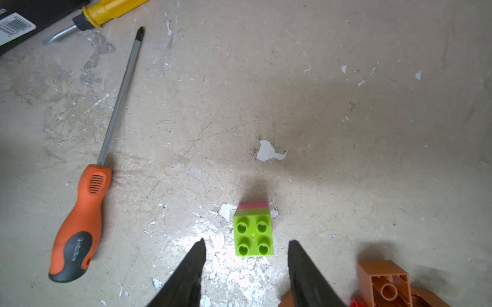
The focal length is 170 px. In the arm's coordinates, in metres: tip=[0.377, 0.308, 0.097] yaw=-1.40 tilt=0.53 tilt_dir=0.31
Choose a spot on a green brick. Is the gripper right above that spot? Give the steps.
Green brick: pixel (253, 239)
Where the gripper would land: (250, 222)
Error right in the image ~ 0.003 m
Error up in the image ~ -0.013 m
Image right, in the arm's axes = (cos(yaw), sin(yaw)) = (cos(-1.40), sin(-1.40)) = (0.170, -0.985)
Image up, in the arm's axes = (-sin(yaw), cos(yaw)) = (0.985, 0.170)
Move = error right * image right + error up * image up = 0.003 * (0.170, -0.985) + (-0.013) * (0.985, 0.170) = (-0.012, -0.005) m
Goal = tip + move = (0.377, 0.308) + (-0.012, -0.005) = (0.365, 0.303) m
Distance to move = sqrt((-0.012)**2 + (-0.005)**2) = 0.013 m
Lined up (within 0.02 m)? 0.013 < 0.02, so yes
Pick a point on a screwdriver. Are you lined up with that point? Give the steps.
Screwdriver: pixel (75, 244)
Where the gripper would land: (250, 222)
Error right in the image ~ -0.167 m
Error up in the image ~ -0.028 m
Image right, in the arm's axes = (cos(yaw), sin(yaw)) = (cos(-1.40), sin(-1.40)) = (0.170, -0.985)
Image up, in the arm's axes = (-sin(yaw), cos(yaw)) = (0.985, 0.170)
Move = error right * image right + error up * image up = -0.167 * (0.170, -0.985) + (-0.028) * (0.985, 0.170) = (-0.056, 0.160) m
Goal = tip + move = (0.377, 0.308) + (-0.056, 0.160) = (0.321, 0.468) m
Distance to move = sqrt((-0.056)**2 + 0.160**2) = 0.170 m
Lined up (within 0.02 m)? 0.170 >= 0.02, so no
